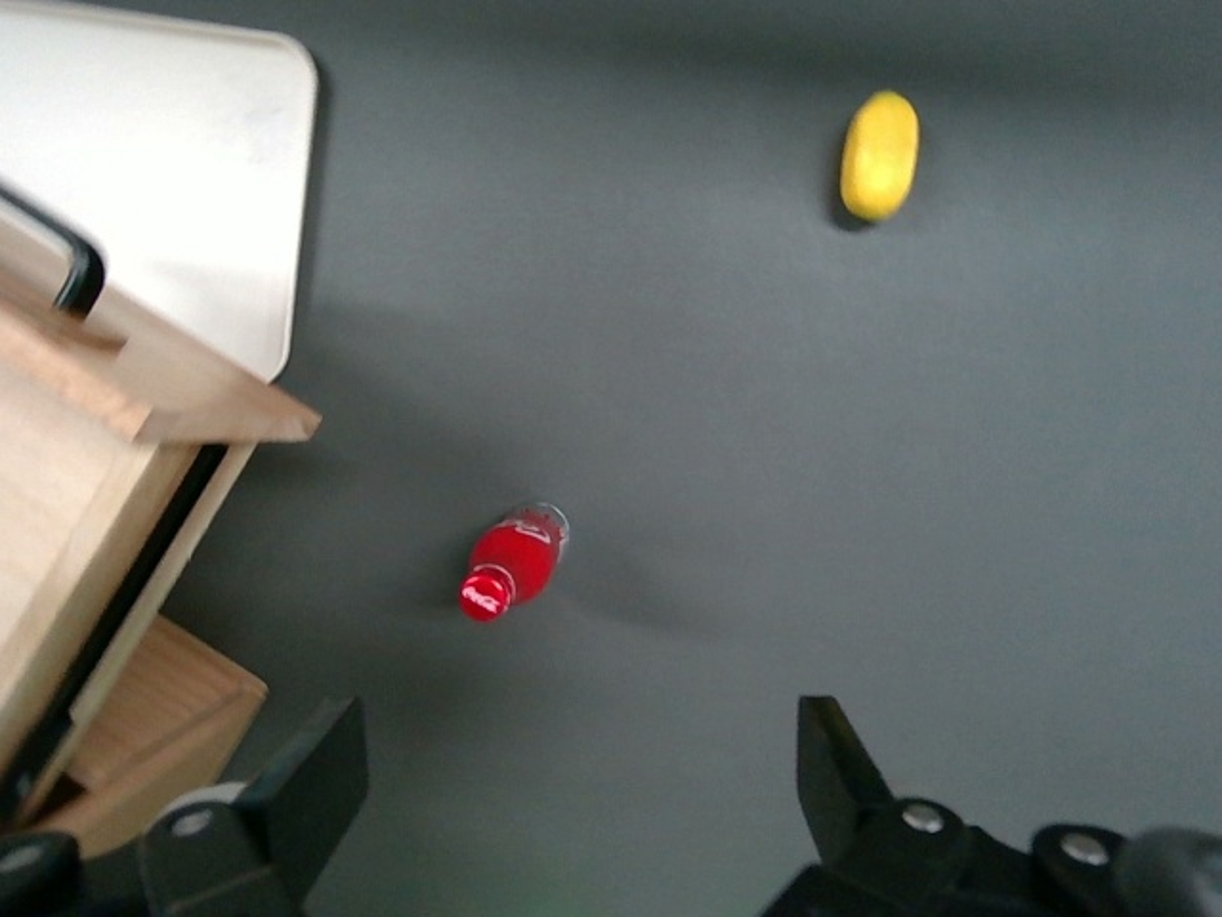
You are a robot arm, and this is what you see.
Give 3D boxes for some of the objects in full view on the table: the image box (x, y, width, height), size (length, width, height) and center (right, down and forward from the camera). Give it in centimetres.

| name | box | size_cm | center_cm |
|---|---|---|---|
| red bottle | [460, 502, 109, 119] | [4.8, 4.2, 18.8] | [-5.7, 5.9, 49.6] |

